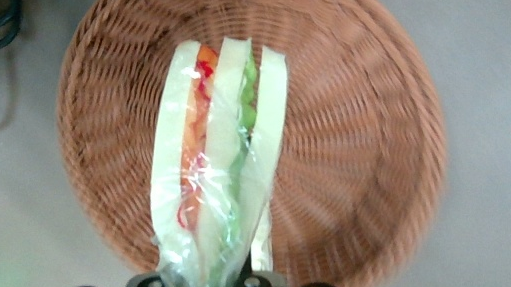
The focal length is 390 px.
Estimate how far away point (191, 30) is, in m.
0.303
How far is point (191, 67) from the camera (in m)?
0.183
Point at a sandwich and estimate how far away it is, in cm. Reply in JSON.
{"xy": [217, 156], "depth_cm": 16.4}
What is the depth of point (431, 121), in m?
0.250
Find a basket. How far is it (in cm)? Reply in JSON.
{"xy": [342, 66], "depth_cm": 28.5}
